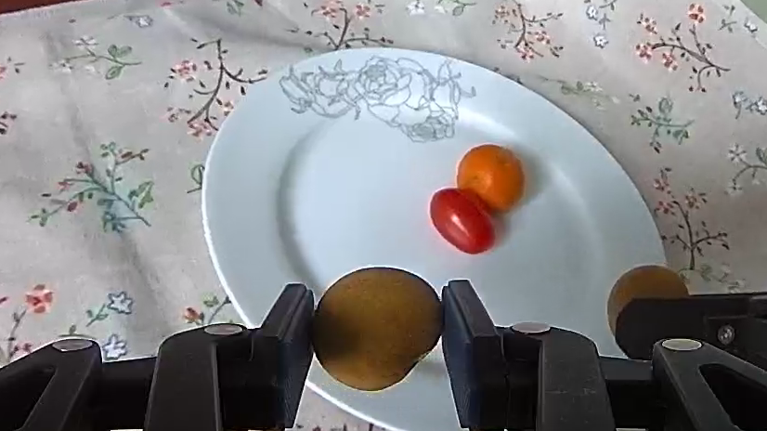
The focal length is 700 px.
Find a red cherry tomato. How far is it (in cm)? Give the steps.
Location: (461, 218)
Edges: (440, 190), (485, 250)
Size in pixels = sqrt((485 - 440)^2 + (250 - 190)^2) = 75 px
True size ≈ 3.0 cm
Depth = focal length * true size / size in pixels = 700 * 3.0 / 75 = 28.0 cm
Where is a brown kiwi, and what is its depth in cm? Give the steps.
Location: (379, 319)
Edges: (328, 372), (419, 277)
Size in pixels = sqrt((419 - 328)^2 + (372 - 277)^2) = 132 px
True size ≈ 2.9 cm
Depth = focal length * true size / size in pixels = 700 * 2.9 / 132 = 15.4 cm
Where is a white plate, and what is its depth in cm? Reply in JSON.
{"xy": [327, 167], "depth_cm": 29.5}
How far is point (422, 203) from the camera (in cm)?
29.5
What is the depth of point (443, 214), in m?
0.277
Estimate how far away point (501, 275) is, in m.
0.279
